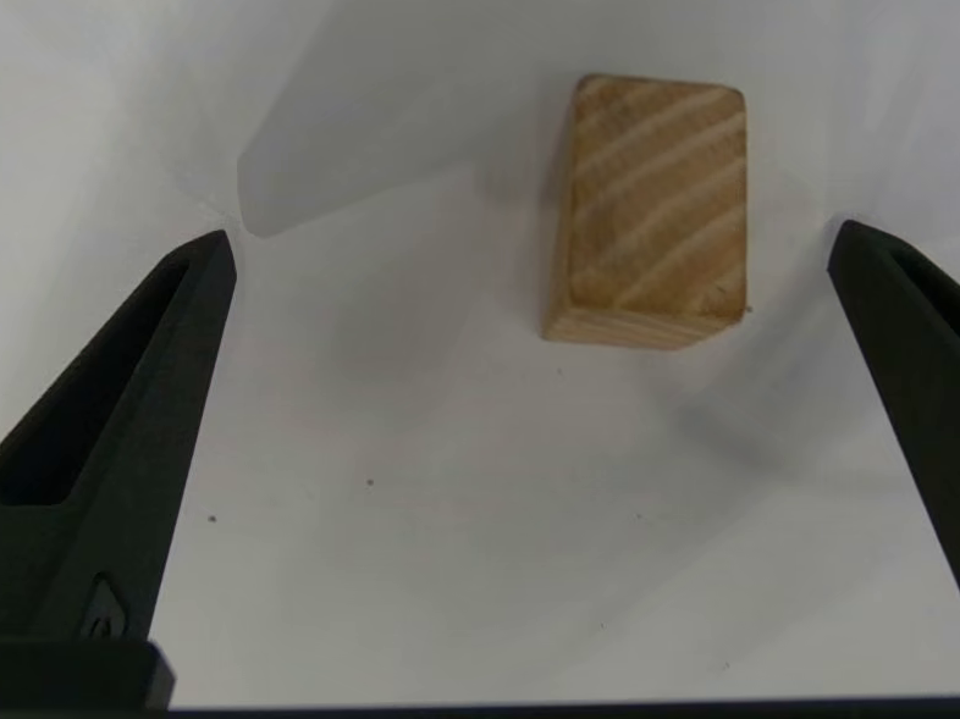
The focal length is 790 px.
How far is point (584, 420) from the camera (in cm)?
15.3
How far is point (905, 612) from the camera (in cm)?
18.1
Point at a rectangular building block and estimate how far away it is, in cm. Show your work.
Location: (652, 208)
Endpoints: (560, 206), (746, 221)
Size in pixels = sqrt((746 - 560)**2 + (221 - 206)**2) = 187 px
True size ~ 2.6 cm
Depth = focal length * true size / size in pixels = 790 * 2.6 / 187 = 11.0 cm
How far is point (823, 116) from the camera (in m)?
0.12
